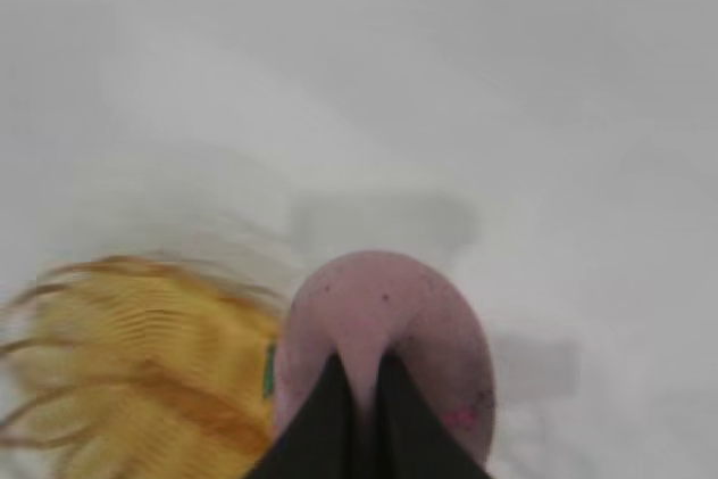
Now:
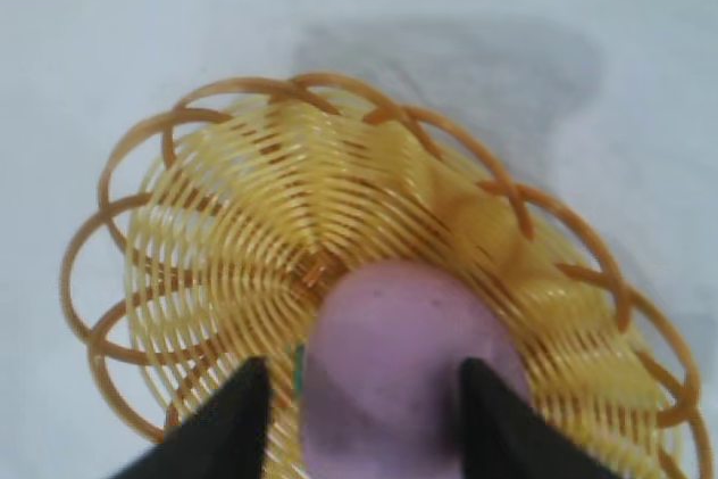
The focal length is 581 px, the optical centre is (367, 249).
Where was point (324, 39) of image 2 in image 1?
[160, 201]
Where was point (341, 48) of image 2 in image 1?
[171, 205]
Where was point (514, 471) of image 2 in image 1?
on the gripper
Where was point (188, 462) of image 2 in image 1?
on the gripper
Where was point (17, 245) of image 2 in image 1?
out of view
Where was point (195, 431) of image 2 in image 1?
on the gripper
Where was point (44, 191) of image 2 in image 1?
out of view
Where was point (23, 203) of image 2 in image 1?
out of view
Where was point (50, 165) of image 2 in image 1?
out of view
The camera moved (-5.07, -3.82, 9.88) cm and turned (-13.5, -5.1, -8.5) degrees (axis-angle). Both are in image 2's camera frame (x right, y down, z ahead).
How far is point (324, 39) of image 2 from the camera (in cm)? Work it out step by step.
Match in image 1: (160, 201)
Lens distortion: small
With the camera's turn undone = (160, 201) rotated by (13.5, 5.1, 8.5) degrees = (227, 34)
Disparity in x = 227 - 324 = -97 px
Pixels from centre = 227 - 367 = -140 px
Depth = (focal length * move right - pixels from centre * move ahead) / disparity = (581 * (-5.07) - (-140) * 9.88) / (-97) = (-2945.67 - (-1383.2)) / (-97) = -1562.47 / (-97) = 16.1 cm
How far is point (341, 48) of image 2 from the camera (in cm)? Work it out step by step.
Match in image 1: (171, 205)
Lens distortion: small
With the camera's turn undone = (171, 205) rotated by (13.5, 5.1, 8.5) degrees = (238, 39)
Disparity in x = 238 - 341 = -103 px
Pixels from centre = 238 - 367 = -129 px
Depth = (focal length * move right - pixels from centre * move ahead) / disparity = (581 * (-5.07) - (-129) * 9.88) / (-103) = (-2945.67 - (-1274.52)) / (-103) = -1671.15 / (-103) = 16.2 cm
